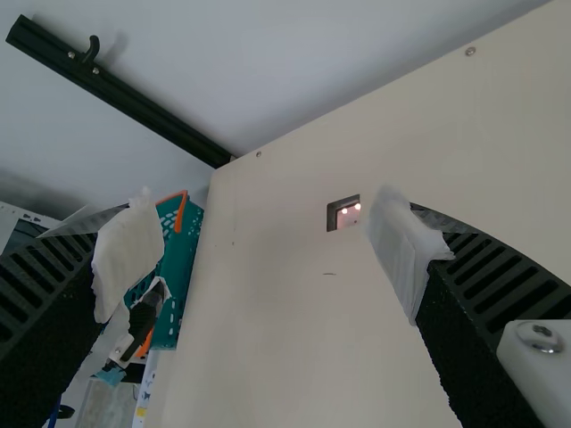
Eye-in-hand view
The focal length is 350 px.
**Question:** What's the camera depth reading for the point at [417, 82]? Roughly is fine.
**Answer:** Approximately 0.55 metres.

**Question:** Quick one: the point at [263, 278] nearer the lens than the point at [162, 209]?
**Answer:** Yes.

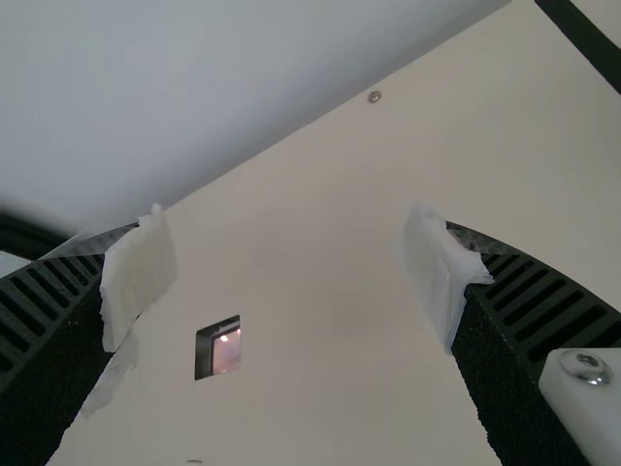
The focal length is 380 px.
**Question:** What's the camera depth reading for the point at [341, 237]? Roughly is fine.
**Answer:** Approximately 0.34 metres.

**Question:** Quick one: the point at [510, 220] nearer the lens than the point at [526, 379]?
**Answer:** No.

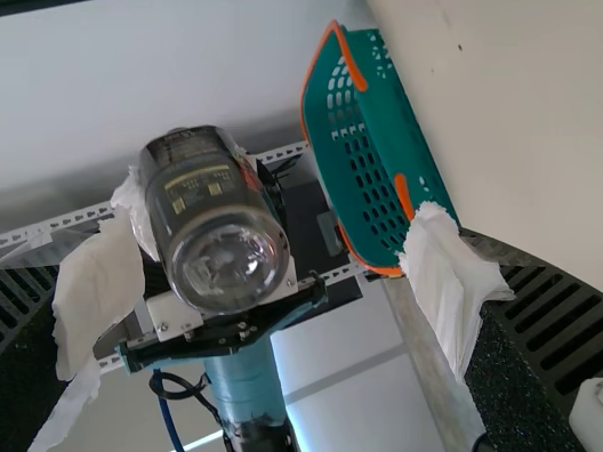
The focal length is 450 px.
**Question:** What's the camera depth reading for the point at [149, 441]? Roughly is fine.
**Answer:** Approximately 2.25 metres.

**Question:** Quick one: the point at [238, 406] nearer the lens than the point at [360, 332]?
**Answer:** Yes.

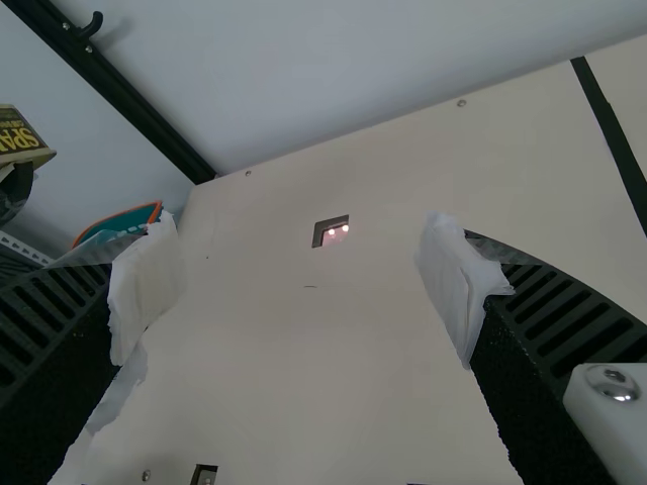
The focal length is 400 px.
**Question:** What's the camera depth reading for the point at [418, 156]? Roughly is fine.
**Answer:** Approximately 0.62 metres.

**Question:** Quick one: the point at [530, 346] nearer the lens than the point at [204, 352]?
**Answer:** Yes.

